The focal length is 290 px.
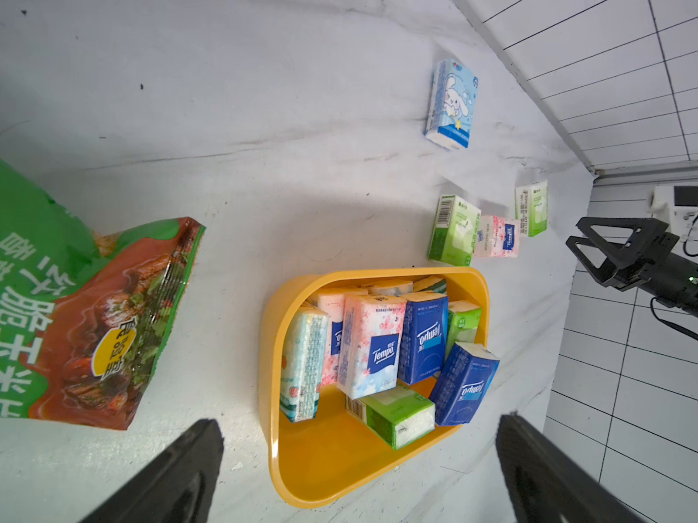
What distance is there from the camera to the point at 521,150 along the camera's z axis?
45.6 centimetres

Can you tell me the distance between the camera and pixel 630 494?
0.559 meters

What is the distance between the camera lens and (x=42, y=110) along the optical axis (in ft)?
0.521

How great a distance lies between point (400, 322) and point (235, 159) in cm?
17.6

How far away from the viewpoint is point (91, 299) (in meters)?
0.129

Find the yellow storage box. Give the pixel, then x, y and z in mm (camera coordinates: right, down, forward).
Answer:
(326, 463), at (-18, 157, 244)

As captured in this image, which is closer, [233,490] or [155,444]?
[155,444]

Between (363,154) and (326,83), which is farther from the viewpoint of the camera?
(363,154)

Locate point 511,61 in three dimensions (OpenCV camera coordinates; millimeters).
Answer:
(229, -264, 412)

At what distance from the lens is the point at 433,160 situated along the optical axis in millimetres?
339

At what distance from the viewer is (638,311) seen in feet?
1.942

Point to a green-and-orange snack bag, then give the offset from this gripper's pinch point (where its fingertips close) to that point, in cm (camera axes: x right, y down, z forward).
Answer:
(32, 295), offset (-12.5, -3.9, 2.1)

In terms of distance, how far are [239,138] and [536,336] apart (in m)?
0.610

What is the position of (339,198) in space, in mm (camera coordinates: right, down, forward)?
(-8, -55, 271)

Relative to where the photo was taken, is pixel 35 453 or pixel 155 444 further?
pixel 155 444

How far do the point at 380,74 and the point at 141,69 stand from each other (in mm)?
197

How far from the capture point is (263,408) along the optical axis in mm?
220

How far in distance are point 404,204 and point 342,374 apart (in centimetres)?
17.7

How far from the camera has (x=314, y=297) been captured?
0.238 m
